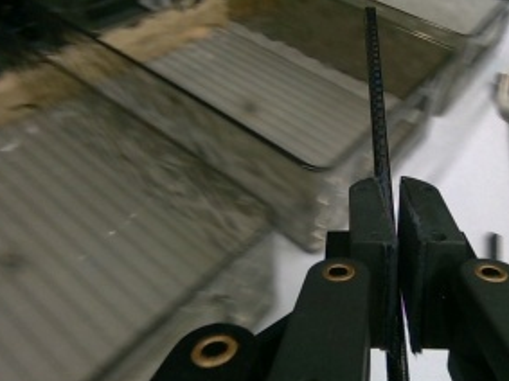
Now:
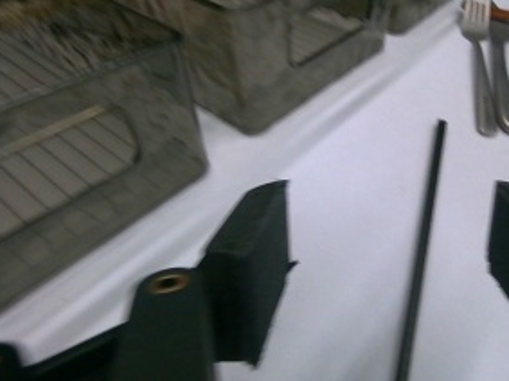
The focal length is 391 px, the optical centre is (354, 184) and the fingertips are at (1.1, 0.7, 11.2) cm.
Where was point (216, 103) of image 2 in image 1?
[285, 227]
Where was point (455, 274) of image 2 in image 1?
out of view
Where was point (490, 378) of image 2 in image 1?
out of view
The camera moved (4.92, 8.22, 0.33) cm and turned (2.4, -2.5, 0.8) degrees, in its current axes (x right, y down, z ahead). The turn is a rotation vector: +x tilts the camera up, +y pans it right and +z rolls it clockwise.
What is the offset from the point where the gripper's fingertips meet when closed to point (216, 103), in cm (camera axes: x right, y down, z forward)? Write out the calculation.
Match in image 1: (285, 227)
Lens distortion: small
Corrected for the turn = (285, 227) rotated by (-2.4, 2.5, -0.8) degrees = (303, 244)
Shift in y = 244 - 103 = 141 px
Pixels from centre = 244 - 184 = 60 px
Depth = (focal length · move down - pixels from centre · move ahead) / shift = (391 · 8.22 - 60 · 0.33) / 141 = (3214.02 - 19.8) / 141 = 3194.22 / 141 = 22.7 cm
Right of the camera = (x - centre x) · depth / focal length = (216 - 354) · 22.7 / 391 = -8.0 cm
Down from the camera = (y - centre y) · depth / focal length = (103 - 184) · 22.7 / 391 = -4.7 cm
Offset = (right, down, depth) - fingertips = (-8.0, -4.7, 22.7) - (1.1, 0.7, 11.2) = (-9.1, -5.4, 11.5) cm
If I closed now, would that point be between the fingertips? no
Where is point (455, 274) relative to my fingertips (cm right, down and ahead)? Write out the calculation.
Match in image 1: out of view, so can't triangulate
Depth by eye ≈ 18.1 cm
Right of the camera = (x - centre x) · depth / focal length = (455 - 354) · 18.1 / 391 = 4.7 cm
Down from the camera = (y - centre y) · depth / focal length = (274 - 184) · 18.1 / 391 = 4.2 cm
Offset = (right, down, depth) - fingertips = (4.7, 4.2, 18.1) - (1.1, 0.7, 11.2) = (3.6, 3.5, 6.9) cm
If I closed now, would that point be between the fingertips? no
